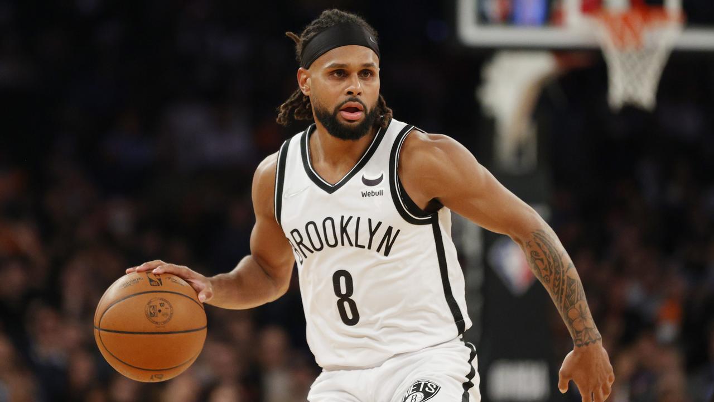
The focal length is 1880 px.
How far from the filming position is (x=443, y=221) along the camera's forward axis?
8094 mm

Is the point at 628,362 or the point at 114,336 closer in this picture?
the point at 114,336

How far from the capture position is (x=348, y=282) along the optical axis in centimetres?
790

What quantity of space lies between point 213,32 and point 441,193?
17.4 metres

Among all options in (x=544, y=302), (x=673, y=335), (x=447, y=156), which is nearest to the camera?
(x=447, y=156)

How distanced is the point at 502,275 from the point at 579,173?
977 centimetres

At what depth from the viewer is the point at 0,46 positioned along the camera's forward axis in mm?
22734

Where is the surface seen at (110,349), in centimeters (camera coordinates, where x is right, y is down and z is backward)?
(-107, 64, -817)

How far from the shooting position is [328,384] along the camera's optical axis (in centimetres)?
790

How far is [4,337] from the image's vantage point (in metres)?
16.2

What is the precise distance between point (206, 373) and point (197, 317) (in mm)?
9136

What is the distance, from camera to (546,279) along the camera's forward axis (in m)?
7.80

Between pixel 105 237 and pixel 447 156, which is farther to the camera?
pixel 105 237

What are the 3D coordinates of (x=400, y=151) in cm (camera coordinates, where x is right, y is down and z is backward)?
(18, -21, -798)

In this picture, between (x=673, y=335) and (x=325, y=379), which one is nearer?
(x=325, y=379)

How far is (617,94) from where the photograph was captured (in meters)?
16.4

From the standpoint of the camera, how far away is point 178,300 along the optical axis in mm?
8109

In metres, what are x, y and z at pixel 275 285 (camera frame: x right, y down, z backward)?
(-0.39, 0.41, -9.12)

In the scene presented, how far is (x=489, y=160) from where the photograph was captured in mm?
16859

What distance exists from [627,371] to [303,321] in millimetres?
3541

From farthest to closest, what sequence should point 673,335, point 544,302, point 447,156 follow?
point 673,335 → point 544,302 → point 447,156

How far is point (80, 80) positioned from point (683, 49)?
8.87 meters

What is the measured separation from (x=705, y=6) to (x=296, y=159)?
29.5 ft
